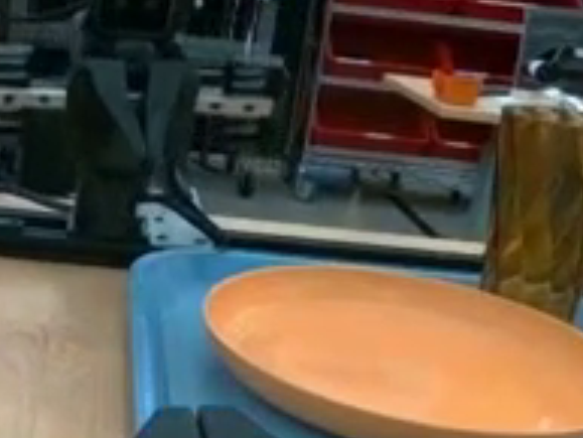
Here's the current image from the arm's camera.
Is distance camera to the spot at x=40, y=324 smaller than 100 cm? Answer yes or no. yes
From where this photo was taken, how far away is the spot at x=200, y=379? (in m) Its depth is about 0.57 m.
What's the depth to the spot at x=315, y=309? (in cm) 67 cm or so.
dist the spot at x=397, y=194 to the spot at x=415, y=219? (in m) Looks like 0.40 m.
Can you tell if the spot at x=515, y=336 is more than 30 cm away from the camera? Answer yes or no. yes
